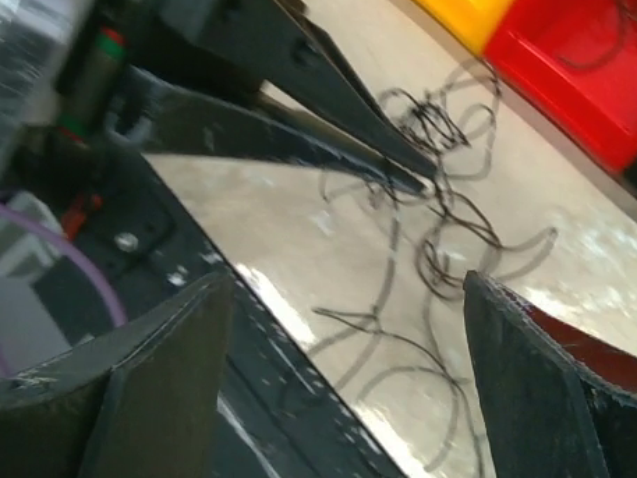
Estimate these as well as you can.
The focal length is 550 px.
- the point at (372,471) to the point at (581,418) dist (m): 0.305
- depth margin the point at (389,18) over the point at (372,471) (m): 0.068
- deeper of the point at (466,400) and the point at (581,418): point at (466,400)
- the point at (432,386) depth (m): 0.355
- camera depth of the point at (152,470) (m): 0.093
- the point at (152,470) → the point at (466,400) length (m): 0.291
- the point at (135,57) observed depth (m): 0.140
- real distance the point at (389,18) to the point at (135,57) (m): 0.322
